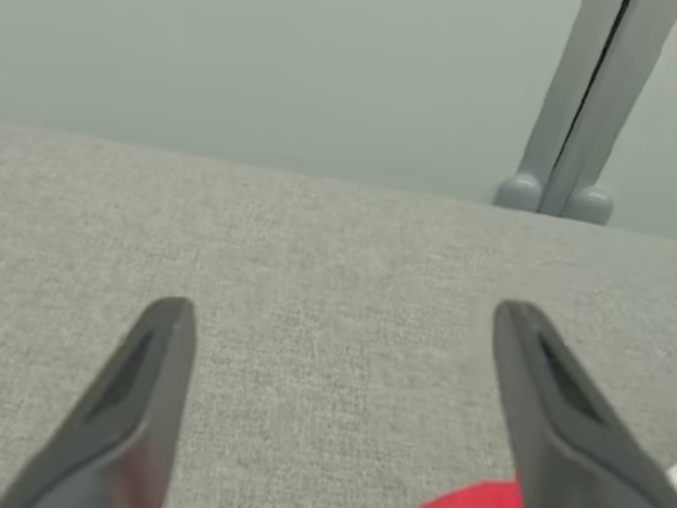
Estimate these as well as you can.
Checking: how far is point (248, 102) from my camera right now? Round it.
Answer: About 0.65 meters from the camera.
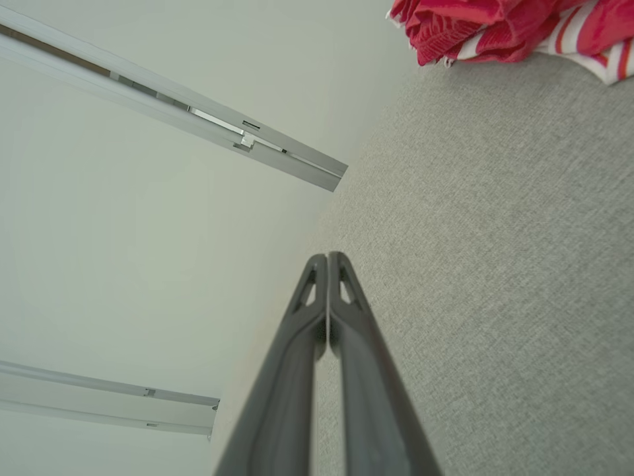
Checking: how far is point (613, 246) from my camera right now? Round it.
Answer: About 0.13 meters from the camera.
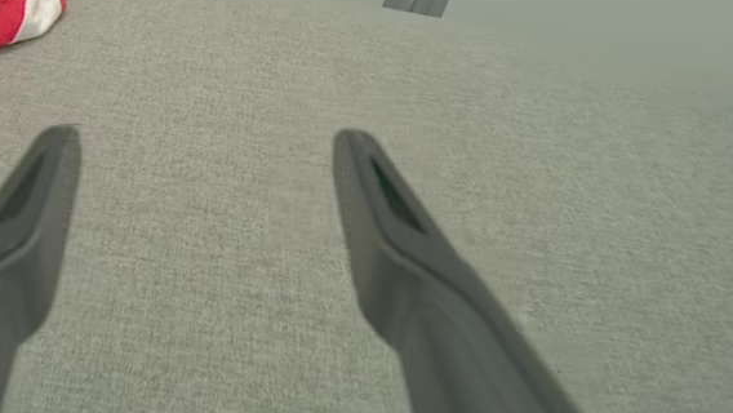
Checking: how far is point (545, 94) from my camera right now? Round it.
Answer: About 0.41 meters from the camera.
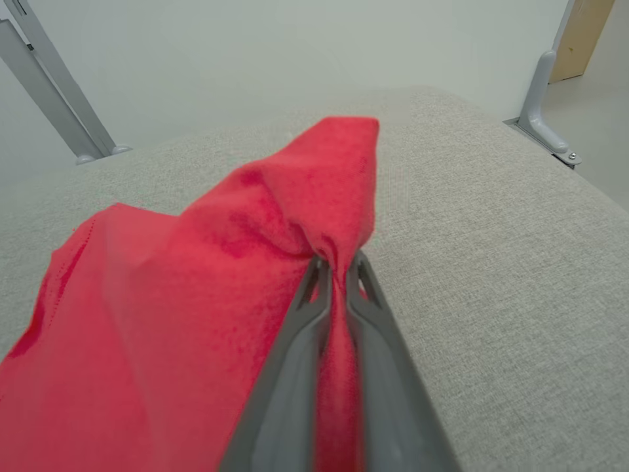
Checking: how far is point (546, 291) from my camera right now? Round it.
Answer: About 0.19 meters from the camera.
